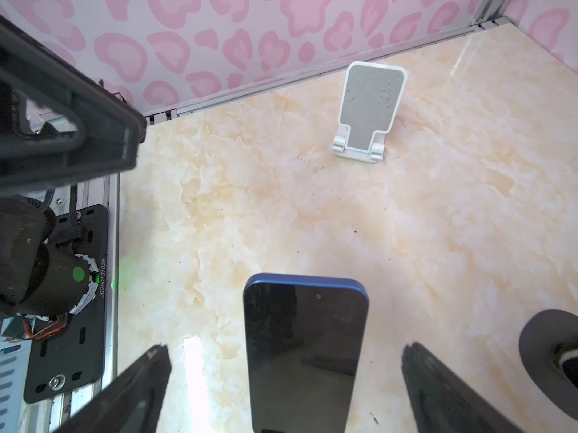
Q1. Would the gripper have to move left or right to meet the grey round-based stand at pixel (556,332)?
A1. right

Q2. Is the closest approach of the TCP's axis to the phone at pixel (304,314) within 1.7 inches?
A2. yes

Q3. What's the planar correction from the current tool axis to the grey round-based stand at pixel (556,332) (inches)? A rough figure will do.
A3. right: 10 inches / down: 4 inches

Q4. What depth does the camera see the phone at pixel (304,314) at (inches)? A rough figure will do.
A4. approx. 6 inches

